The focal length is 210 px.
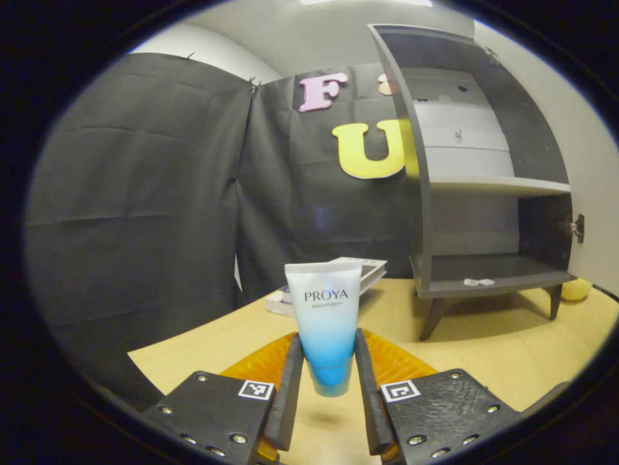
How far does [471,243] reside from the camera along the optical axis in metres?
0.464

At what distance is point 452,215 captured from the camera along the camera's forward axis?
1.559ft

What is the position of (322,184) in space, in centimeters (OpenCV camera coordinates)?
(5.1, -23.0, 84.3)

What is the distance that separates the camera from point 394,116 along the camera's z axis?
749mm

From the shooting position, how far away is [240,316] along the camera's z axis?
491 millimetres

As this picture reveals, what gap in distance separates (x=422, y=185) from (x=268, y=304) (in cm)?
49.0

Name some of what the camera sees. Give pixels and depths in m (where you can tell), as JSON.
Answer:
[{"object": "tube", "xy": [324, 323], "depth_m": 0.115}, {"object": "open cabinet", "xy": [484, 187]}, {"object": "table", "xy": [498, 349]}, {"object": "flat box", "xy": [373, 272], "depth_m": 0.513}]

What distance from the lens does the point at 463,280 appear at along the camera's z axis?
28.5 cm

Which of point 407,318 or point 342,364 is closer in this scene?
point 342,364

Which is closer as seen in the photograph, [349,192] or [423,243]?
[423,243]

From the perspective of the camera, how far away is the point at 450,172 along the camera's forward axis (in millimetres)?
500

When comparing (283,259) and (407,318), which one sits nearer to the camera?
(407,318)

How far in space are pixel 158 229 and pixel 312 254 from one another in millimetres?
665

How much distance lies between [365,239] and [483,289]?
559 mm

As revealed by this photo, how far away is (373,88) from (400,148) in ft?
1.615

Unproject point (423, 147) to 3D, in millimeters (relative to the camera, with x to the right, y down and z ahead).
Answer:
(185, -162, 277)

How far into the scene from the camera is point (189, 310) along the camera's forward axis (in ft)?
2.362

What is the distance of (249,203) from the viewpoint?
3.110 feet
